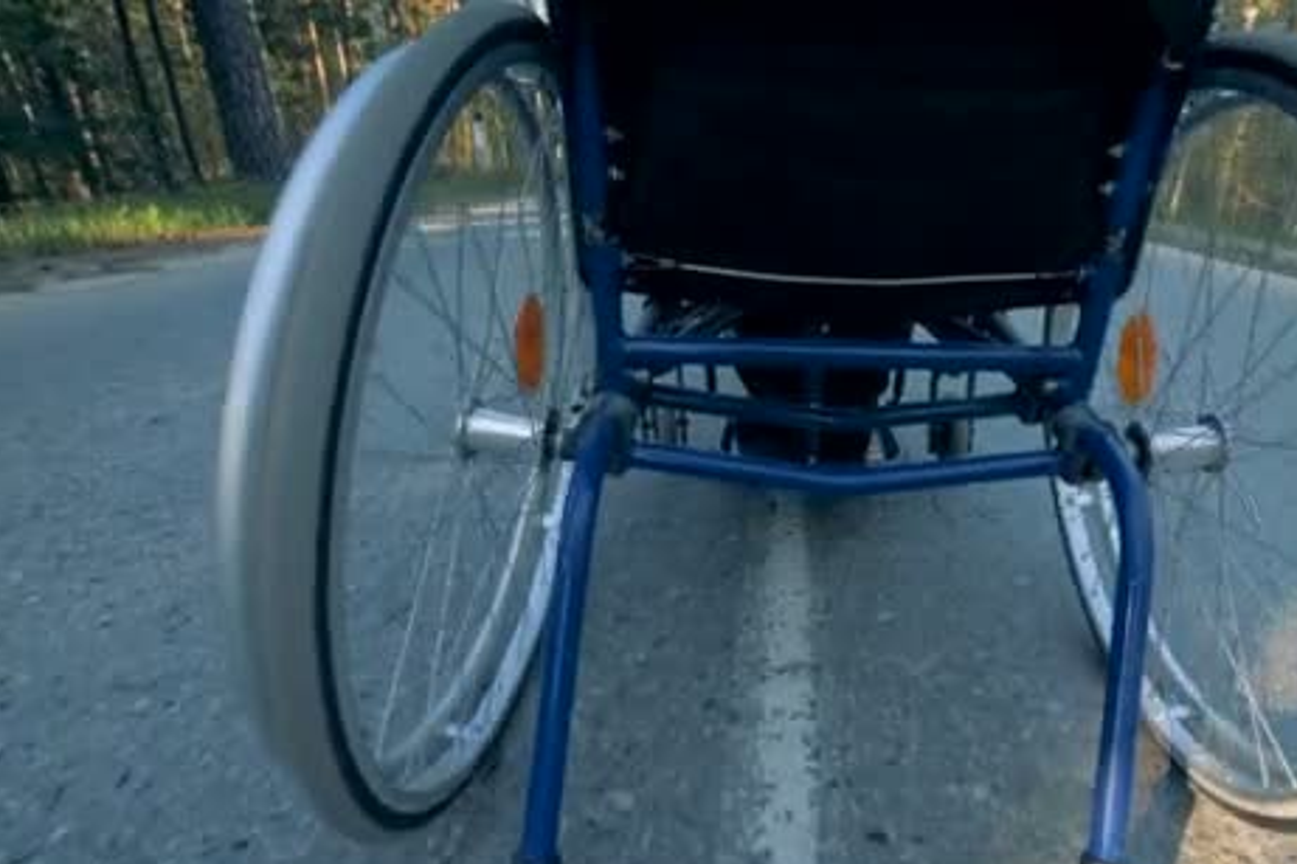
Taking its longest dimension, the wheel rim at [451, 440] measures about 0.55 m.
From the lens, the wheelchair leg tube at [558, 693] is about 0.54 m away.
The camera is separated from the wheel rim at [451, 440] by 0.69 m.
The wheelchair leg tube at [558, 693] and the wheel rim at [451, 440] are 0.23 m apart.
